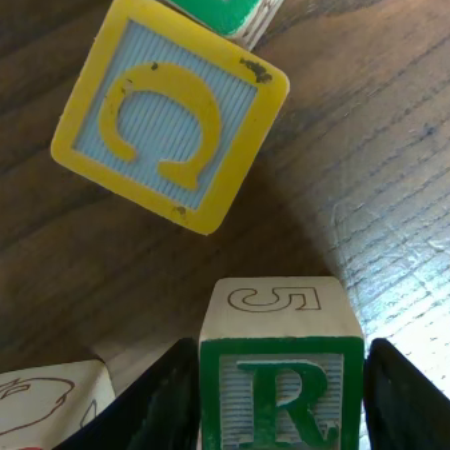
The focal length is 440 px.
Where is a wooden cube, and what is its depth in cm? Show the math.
Position in the image: (282, 341)
Opposite edges: (200, 363), (362, 363)
Size in the image = 362 - 200 = 162 px
True size ~ 2.8 cm
Depth = focal length * true size / size in the image = 440 * 2.8 / 162 = 7.6 cm
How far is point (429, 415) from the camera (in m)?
0.062
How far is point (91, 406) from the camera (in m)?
0.097
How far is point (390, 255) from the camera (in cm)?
10.5
